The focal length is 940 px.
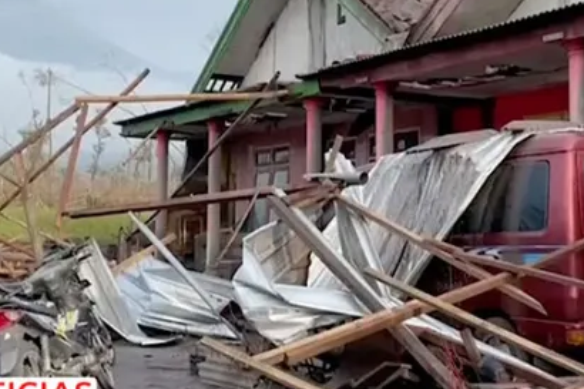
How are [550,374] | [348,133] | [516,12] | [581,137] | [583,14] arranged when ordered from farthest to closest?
[348,133] > [516,12] > [583,14] > [581,137] > [550,374]

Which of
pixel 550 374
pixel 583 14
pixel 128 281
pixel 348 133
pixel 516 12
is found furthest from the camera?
pixel 348 133

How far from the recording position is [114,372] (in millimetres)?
9502

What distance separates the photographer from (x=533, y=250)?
7.00m

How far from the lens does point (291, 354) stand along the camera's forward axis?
16.4ft

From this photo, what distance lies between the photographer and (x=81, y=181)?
95.6 feet

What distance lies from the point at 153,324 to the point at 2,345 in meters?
4.12

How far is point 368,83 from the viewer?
13291 millimetres

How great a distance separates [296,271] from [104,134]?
24078 mm

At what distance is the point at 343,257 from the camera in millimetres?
7155

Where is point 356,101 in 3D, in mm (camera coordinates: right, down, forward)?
(1076, -1538, 15507)

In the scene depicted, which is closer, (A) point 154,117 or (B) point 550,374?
(B) point 550,374

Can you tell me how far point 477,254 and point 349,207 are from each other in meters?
1.04

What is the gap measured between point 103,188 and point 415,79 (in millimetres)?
17050

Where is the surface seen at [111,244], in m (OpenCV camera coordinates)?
(-3.96, 1.09, 20.61)

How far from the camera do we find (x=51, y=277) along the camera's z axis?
7.97 metres

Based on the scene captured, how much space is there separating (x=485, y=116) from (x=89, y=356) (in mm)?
8779

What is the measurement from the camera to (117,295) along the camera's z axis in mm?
10845

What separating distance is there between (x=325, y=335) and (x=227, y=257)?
9.41 metres

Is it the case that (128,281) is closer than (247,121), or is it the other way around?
(128,281)

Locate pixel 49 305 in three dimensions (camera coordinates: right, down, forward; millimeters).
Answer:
(-1981, 904, 7675)

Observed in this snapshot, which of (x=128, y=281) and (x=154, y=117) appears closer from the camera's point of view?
(x=128, y=281)

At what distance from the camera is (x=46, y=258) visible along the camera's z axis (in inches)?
343
